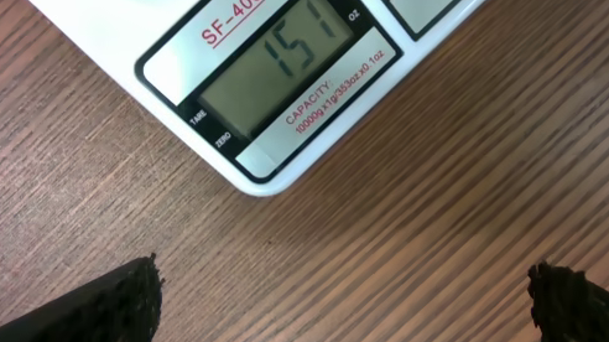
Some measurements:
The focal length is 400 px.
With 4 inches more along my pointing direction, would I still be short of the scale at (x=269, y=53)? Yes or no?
no
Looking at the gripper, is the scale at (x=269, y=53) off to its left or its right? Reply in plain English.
Measured against the claw, the scale at (x=269, y=53) lies left.
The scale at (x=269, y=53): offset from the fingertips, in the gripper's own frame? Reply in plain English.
The fingertips will meet the scale at (x=269, y=53) after a gripper-frame move of 1.1 inches left, 1.6 inches up and 2.2 inches forward.
